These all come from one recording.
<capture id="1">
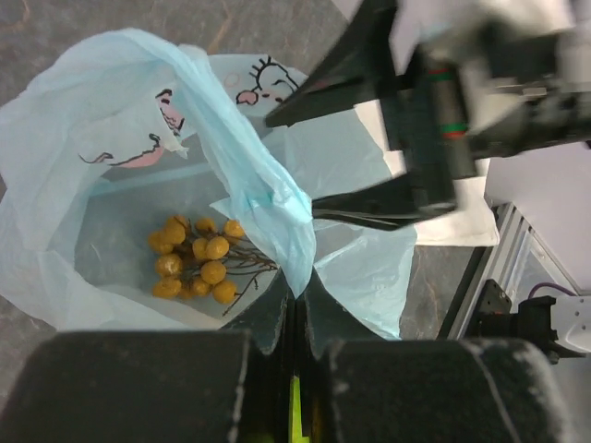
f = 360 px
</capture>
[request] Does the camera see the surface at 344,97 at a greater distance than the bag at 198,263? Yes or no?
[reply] no
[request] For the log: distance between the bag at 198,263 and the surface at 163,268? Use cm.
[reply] Estimated: 3.5 centimeters.
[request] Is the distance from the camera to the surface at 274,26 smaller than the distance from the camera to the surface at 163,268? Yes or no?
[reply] no
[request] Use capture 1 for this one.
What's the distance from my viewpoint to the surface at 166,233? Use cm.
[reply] The camera is 36.4 centimeters from the surface at 166,233.
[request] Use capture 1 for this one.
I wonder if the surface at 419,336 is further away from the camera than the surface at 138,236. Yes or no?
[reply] yes
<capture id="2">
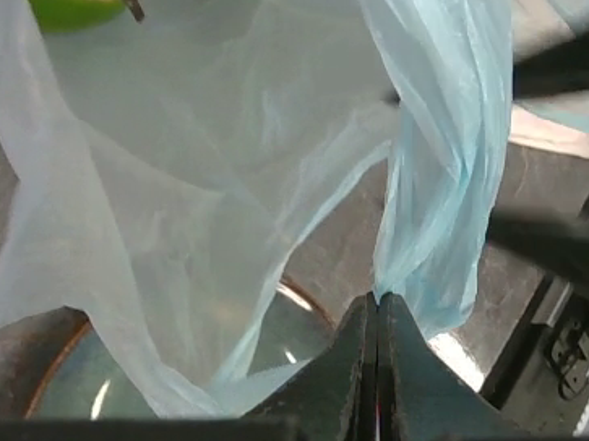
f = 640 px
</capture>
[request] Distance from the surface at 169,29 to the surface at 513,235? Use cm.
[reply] Approximately 26.9 centimeters.
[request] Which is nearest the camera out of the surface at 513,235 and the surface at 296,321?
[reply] Should be the surface at 513,235.
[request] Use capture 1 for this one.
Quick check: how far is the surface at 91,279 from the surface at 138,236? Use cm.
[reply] Estimated: 6.1 centimeters.
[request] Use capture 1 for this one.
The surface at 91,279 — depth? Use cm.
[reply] 35.1 centimeters or so.
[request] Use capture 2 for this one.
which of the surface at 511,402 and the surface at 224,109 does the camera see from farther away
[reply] The surface at 511,402 sits farther back.
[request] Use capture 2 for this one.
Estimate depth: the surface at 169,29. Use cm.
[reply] The camera is 38.5 centimeters from the surface at 169,29.
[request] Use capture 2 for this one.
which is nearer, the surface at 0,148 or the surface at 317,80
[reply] The surface at 0,148 is closer.
